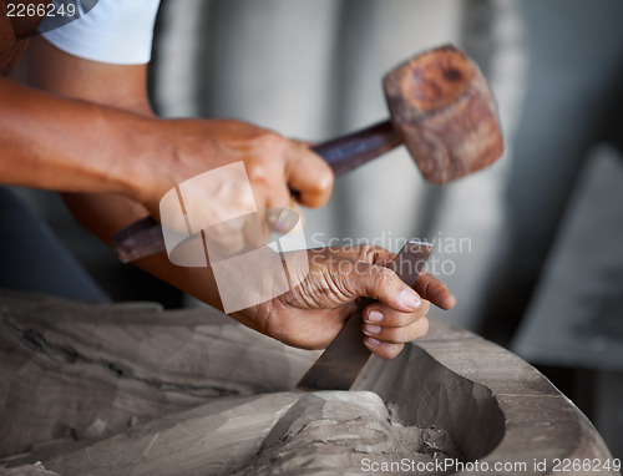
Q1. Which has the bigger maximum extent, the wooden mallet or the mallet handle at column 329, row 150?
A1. the wooden mallet

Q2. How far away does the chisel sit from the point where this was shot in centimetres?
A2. 87.7 centimeters

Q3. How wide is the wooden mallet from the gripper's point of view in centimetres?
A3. 7.7 centimeters

